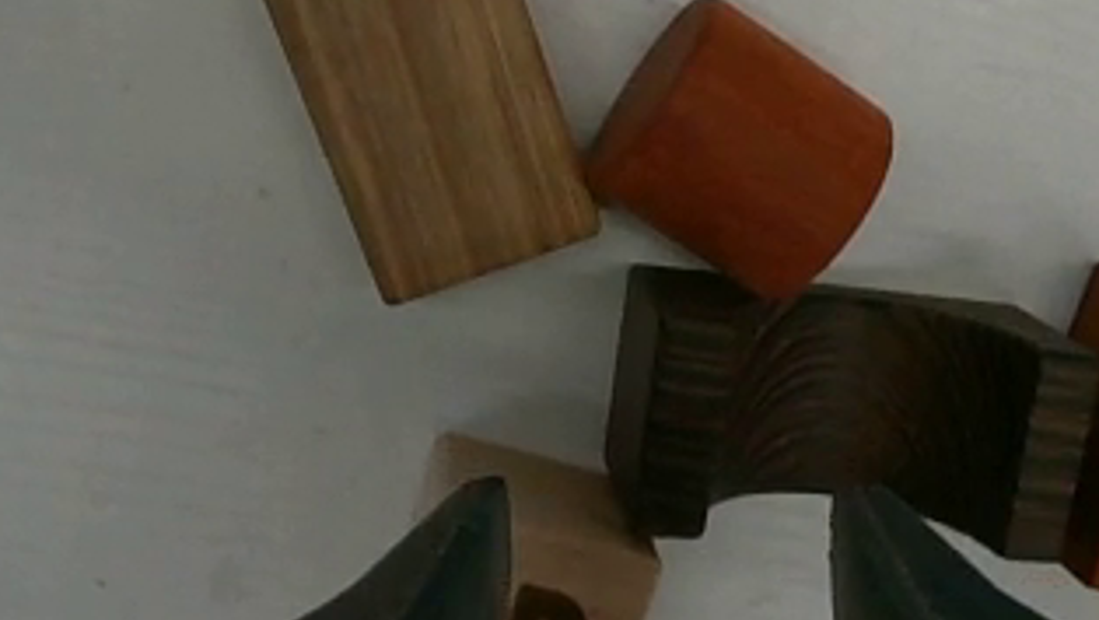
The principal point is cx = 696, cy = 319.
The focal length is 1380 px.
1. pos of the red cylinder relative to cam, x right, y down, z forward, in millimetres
[5, -20, 160]
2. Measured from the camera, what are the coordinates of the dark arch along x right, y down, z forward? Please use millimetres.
[20, 12, 174]
